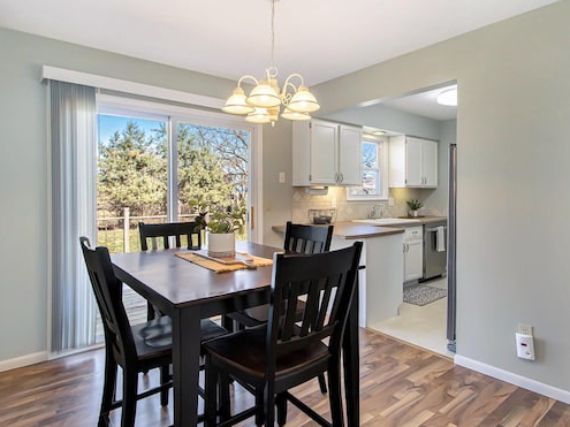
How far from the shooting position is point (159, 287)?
1.60 metres

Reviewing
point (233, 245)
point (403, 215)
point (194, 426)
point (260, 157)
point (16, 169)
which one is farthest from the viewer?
point (403, 215)

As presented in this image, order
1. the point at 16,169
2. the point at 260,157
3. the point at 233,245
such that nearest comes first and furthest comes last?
the point at 233,245 → the point at 16,169 → the point at 260,157

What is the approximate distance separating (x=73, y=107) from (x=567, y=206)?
11.5 feet

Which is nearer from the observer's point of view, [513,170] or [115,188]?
[513,170]

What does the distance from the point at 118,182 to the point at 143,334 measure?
72.1 inches

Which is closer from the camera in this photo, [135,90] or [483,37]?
[483,37]

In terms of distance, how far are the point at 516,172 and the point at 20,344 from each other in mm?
3718

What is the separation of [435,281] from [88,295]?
432 centimetres

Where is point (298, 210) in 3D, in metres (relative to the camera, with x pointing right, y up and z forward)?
(0.17, 0.04, 4.36)

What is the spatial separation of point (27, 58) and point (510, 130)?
11.4 feet

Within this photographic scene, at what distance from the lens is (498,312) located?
2451 millimetres

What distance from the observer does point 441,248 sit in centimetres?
516

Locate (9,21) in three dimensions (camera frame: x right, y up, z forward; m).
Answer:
(-1.88, 1.32, 2.61)

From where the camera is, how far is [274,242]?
4.12m

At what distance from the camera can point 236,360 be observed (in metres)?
1.56

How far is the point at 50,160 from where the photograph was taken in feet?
9.35

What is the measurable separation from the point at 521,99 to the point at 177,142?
287 centimetres

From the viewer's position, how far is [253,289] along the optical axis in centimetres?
155

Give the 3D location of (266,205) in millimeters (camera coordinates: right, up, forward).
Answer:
(-196, 91, 4046)

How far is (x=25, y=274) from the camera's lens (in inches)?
112

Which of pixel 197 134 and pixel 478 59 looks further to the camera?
pixel 197 134

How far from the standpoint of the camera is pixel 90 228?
301 cm
